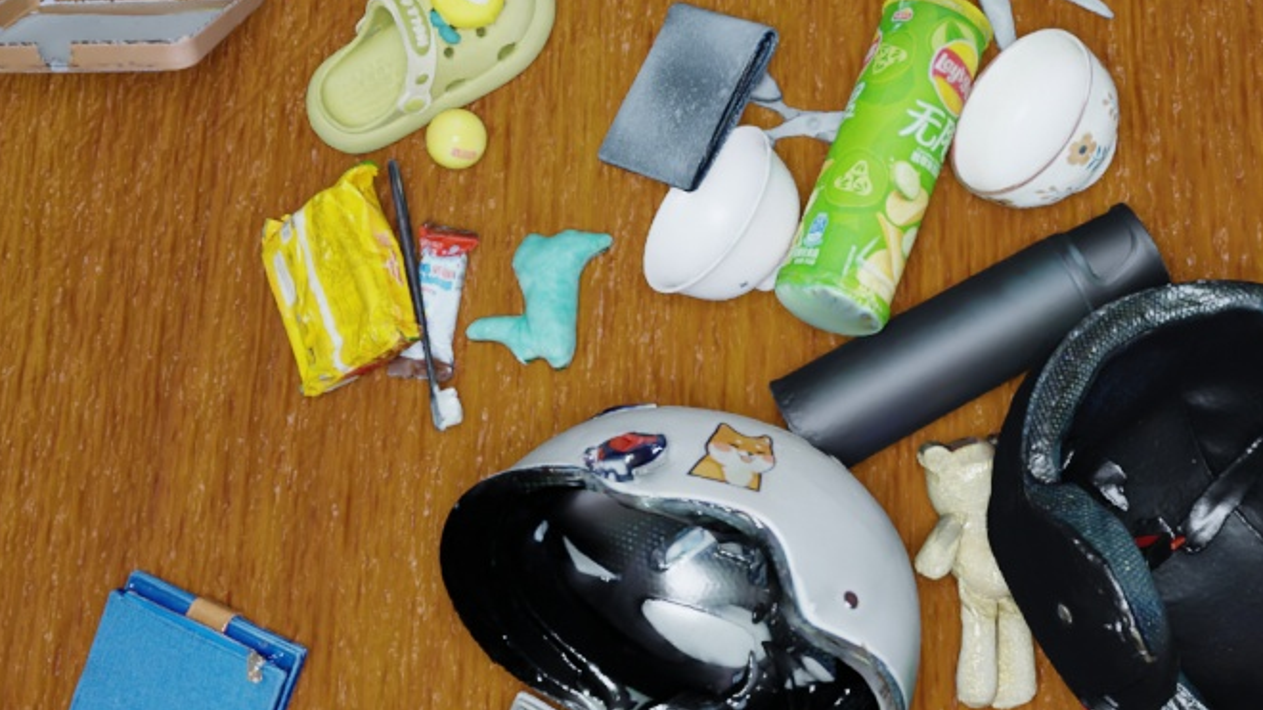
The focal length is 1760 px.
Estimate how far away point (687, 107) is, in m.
1.128
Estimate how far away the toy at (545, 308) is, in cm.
113.3
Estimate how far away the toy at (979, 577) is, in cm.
103.0
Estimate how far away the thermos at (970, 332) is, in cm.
105.6
